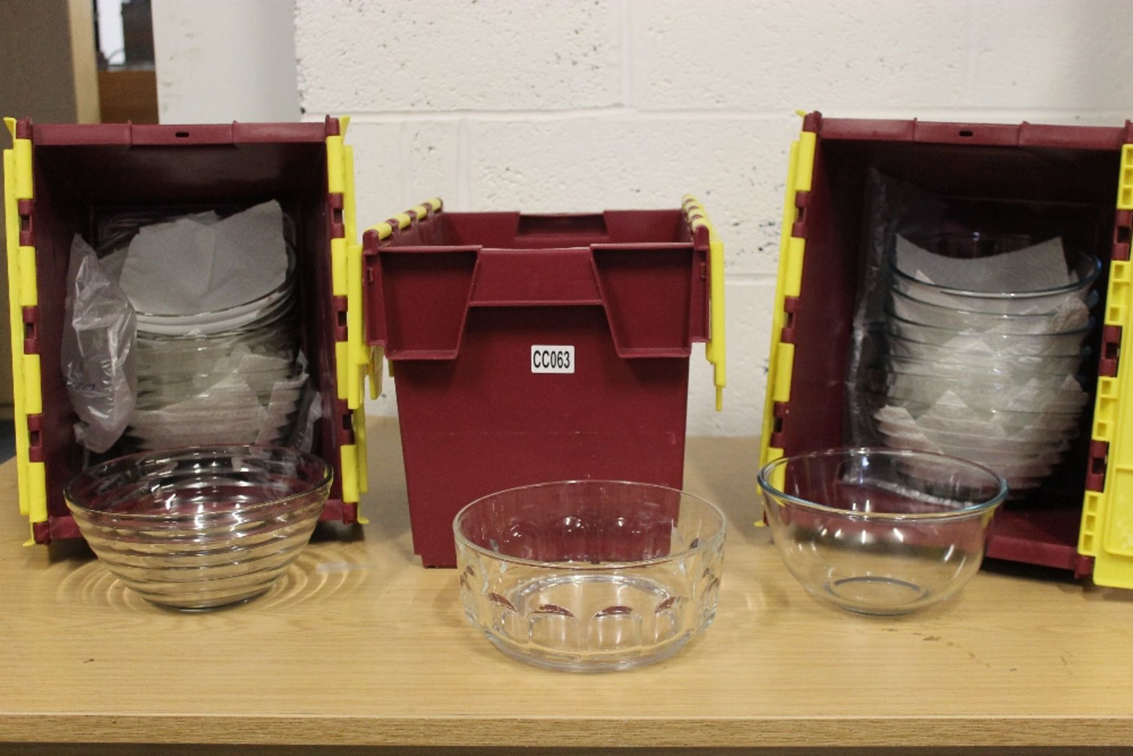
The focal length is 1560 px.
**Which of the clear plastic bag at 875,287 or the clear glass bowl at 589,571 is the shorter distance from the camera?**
The clear glass bowl

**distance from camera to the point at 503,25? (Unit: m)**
1.8 meters

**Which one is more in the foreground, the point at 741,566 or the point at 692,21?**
The point at 741,566

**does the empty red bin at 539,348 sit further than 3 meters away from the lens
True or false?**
False

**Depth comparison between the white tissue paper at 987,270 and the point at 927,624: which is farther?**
The white tissue paper at 987,270

